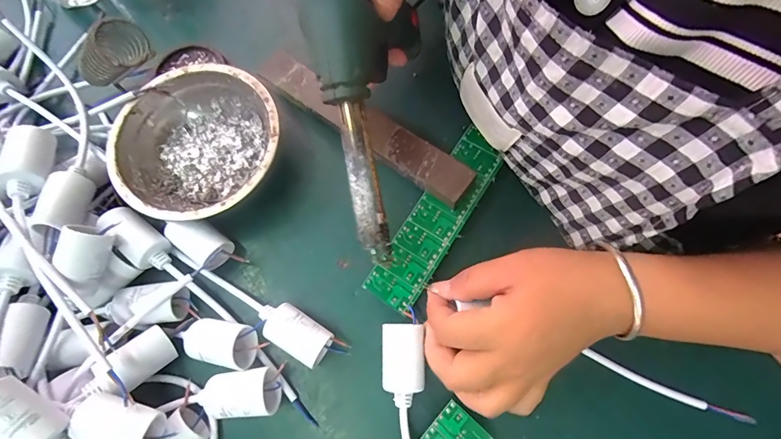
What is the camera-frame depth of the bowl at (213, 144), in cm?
31.1
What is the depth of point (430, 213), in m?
0.295
